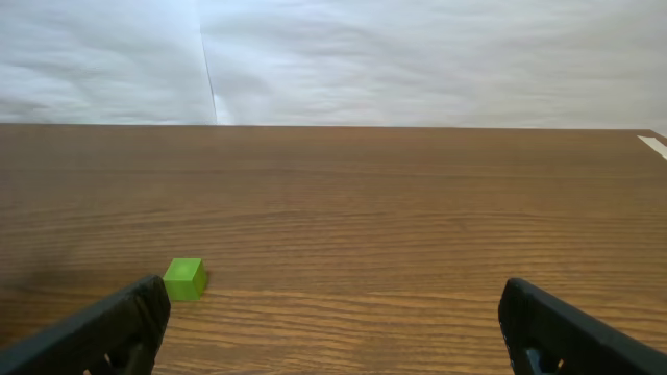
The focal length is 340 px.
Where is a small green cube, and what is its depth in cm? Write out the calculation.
Position in the image: (183, 277)
Edge pixels: (184, 258), (184, 299)
Apparent size = 299 − 258 = 41 px
Physical size ≈ 3.5 cm
Depth = focal length × physical size ÷ apparent size = 340 × 3.5 ÷ 41 = 29.0 cm
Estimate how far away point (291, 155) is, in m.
0.54
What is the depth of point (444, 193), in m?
0.45
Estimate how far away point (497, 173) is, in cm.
48.7
